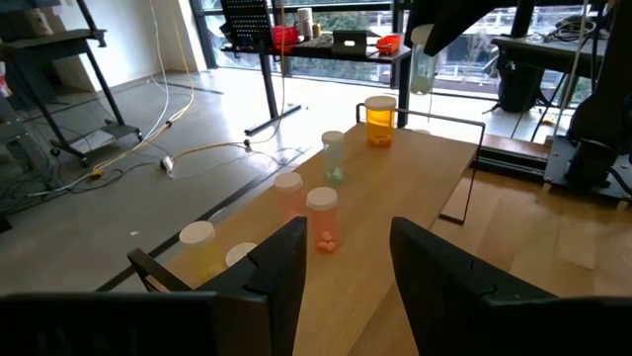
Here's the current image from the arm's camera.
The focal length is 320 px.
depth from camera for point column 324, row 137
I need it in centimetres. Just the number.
39

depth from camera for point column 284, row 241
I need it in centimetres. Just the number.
9

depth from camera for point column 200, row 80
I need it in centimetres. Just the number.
474

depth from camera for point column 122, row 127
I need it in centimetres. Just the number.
308

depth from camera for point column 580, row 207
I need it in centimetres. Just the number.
55

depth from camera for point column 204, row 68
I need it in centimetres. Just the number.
503

